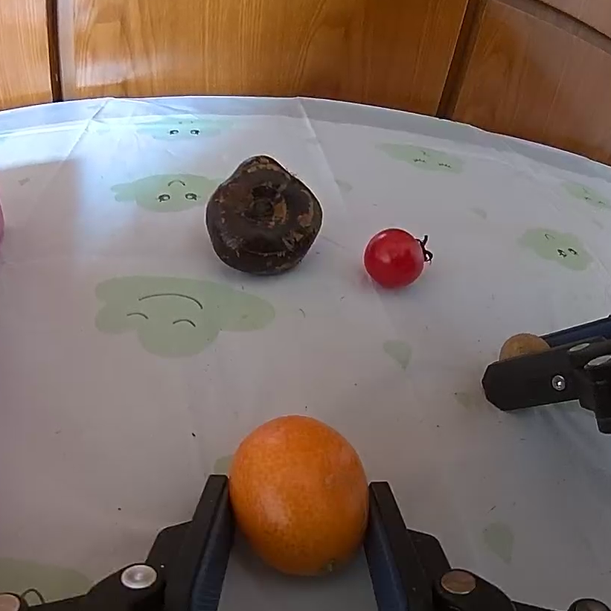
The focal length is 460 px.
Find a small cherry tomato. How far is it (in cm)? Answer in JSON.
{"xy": [396, 257], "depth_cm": 18.3}
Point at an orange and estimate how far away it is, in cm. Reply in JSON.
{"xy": [297, 479], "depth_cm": 9.9}
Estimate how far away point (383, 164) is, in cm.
28.4
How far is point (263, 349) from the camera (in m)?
0.160
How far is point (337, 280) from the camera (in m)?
0.192
